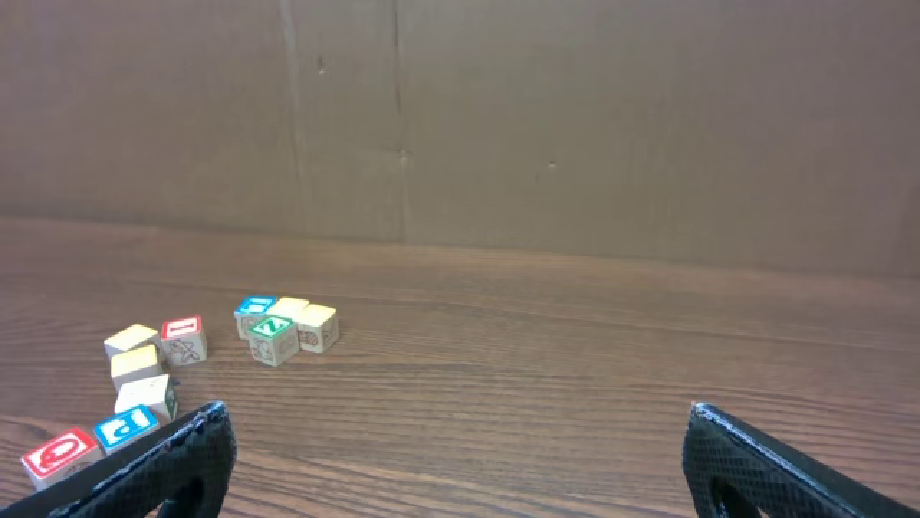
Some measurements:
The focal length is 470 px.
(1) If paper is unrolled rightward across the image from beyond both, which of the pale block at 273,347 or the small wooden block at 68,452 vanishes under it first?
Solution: the small wooden block
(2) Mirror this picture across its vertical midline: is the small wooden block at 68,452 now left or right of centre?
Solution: right
